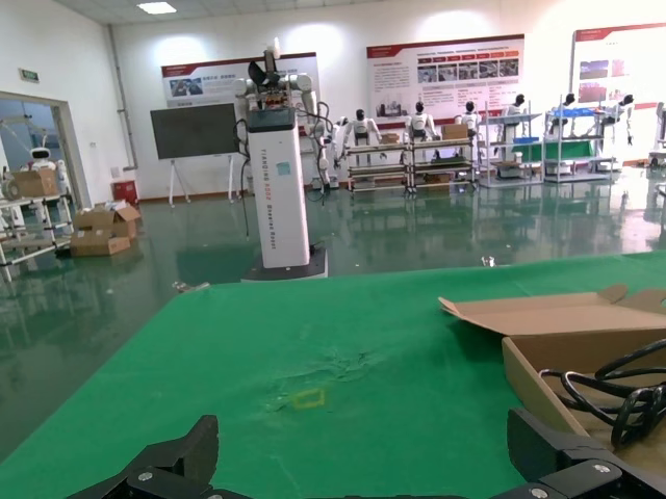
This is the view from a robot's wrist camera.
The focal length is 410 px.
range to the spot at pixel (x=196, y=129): 6.61 meters
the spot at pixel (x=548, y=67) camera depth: 6.38 meters
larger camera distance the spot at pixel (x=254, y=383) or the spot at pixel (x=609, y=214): the spot at pixel (x=609, y=214)
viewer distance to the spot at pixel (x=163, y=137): 6.66 meters
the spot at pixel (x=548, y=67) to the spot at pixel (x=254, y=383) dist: 7.47 meters
